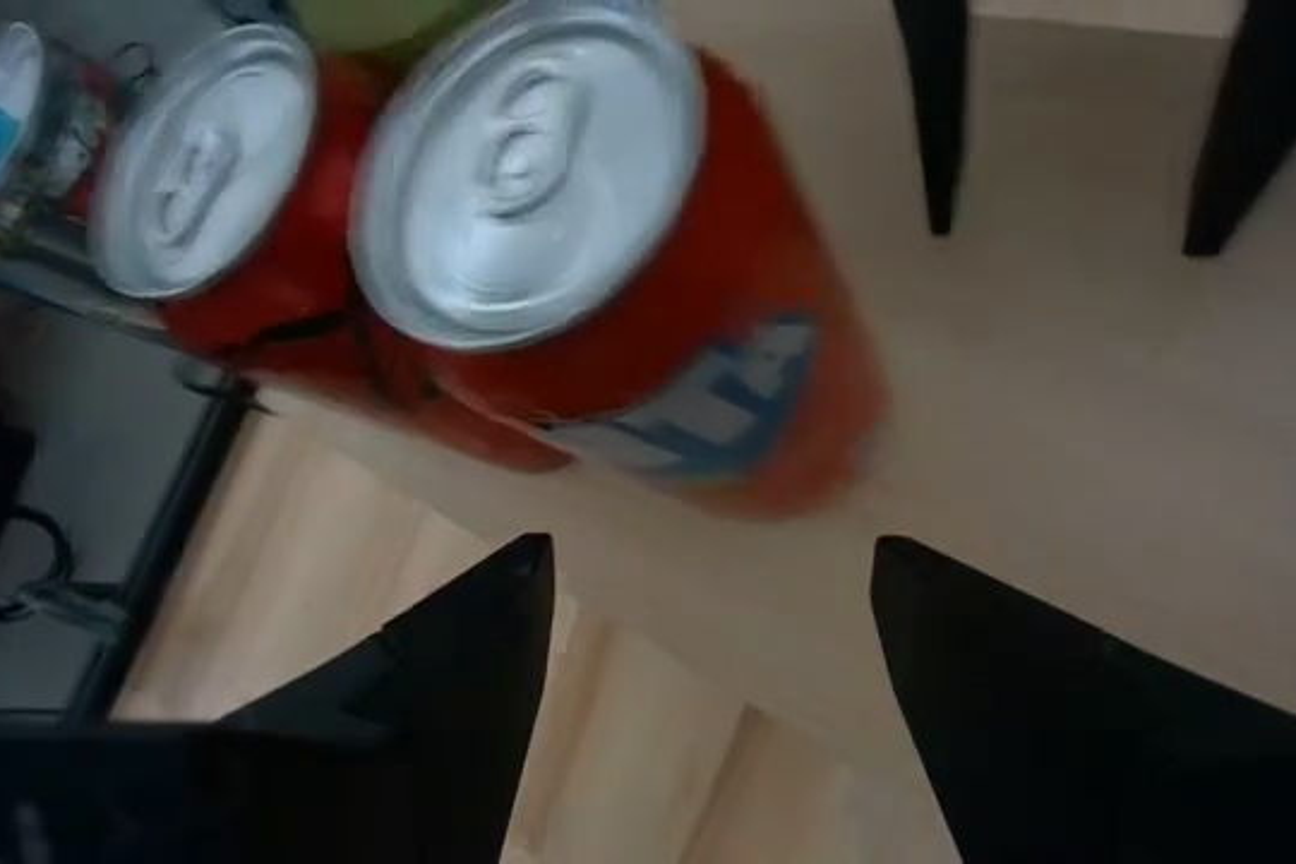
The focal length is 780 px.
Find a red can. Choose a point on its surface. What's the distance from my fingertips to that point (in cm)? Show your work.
Where the fingertips would meet: at (720, 574), depth ≈ 11.0 cm
Red can: at (586, 248), depth ≈ 9.9 cm
Forward = object depth - fingertip depth = 9.9 - 11.0 = -1.1 cm
Right of the fingertips ≈ -1.8 cm
Down from the fingertips ≈ -4.3 cm
Distance = sqrt(forward^2 + right^2 + down^2) = sqrt((-1.1)^2 + (-1.8)^2 + (-4.3)^2) = 4.8 cm
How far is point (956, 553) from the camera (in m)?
0.18
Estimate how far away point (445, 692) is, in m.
0.06
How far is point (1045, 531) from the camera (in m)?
0.17
